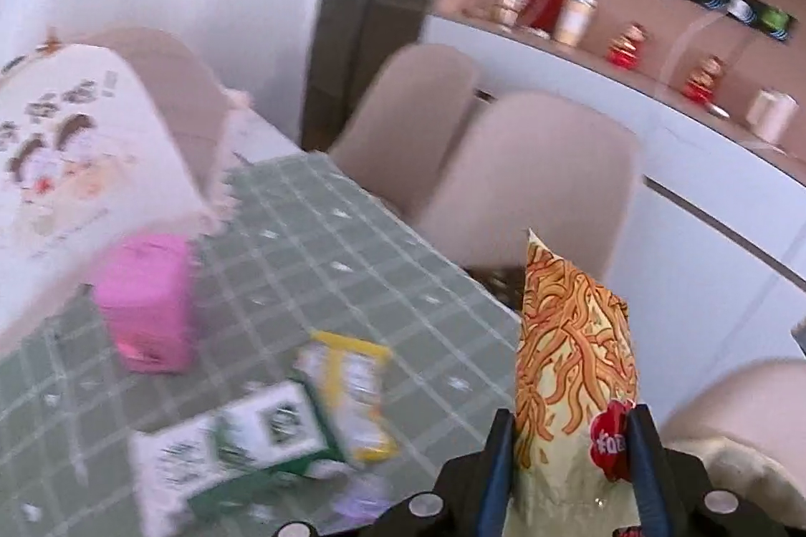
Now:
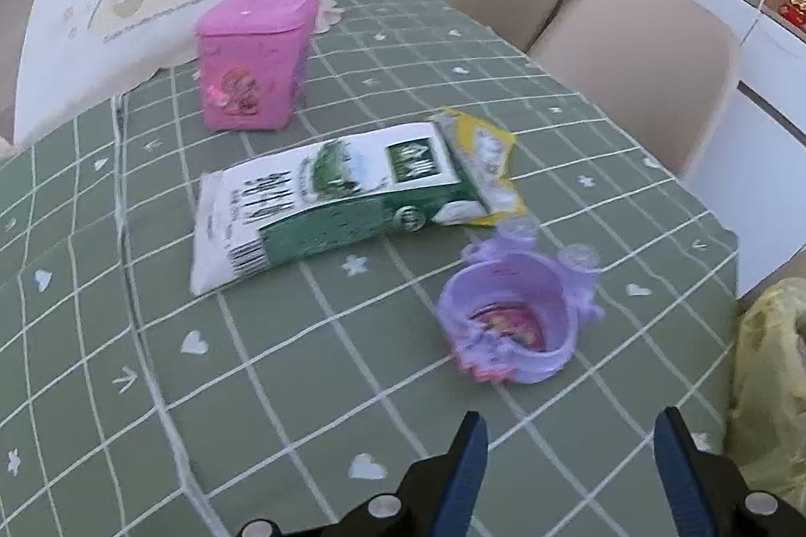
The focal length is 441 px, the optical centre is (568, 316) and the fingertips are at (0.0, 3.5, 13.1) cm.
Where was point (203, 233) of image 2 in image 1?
[142, 490]
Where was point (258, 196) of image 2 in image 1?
[173, 463]
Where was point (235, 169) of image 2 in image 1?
[152, 436]
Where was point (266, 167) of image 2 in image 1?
[174, 436]
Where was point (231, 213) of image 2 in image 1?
[157, 478]
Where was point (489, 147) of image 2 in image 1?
[359, 373]
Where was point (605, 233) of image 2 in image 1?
[472, 440]
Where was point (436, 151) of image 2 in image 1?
[303, 415]
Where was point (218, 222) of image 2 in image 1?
[149, 486]
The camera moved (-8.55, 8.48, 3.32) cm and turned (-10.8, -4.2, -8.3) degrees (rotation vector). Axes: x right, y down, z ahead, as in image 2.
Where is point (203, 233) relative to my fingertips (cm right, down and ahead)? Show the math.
Match in image 1: (142, 490)
Lens distortion: too large to triangulate
Depth by eye ≈ 16.8 cm
Right of the camera ≈ -19.1 cm
Down from the camera ≈ -4.3 cm
Offset = (right, down, depth) - fingertips = (-19.1, -4.3, 16.8) - (0.0, 3.5, 13.1) = (-19.1, -7.8, 3.7) cm
Between the fingers? no
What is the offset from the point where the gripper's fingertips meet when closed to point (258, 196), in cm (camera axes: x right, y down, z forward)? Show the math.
Match in image 1: (173, 463)
Lens distortion: too large to triangulate
Depth by eye ≈ 18.1 cm
Right of the camera ≈ -16.1 cm
Down from the camera ≈ -6.2 cm
Offset = (right, down, depth) - fingertips = (-16.1, -6.2, 18.1) - (0.0, 3.5, 13.1) = (-16.1, -9.7, 5.0) cm
Between the fingers? no
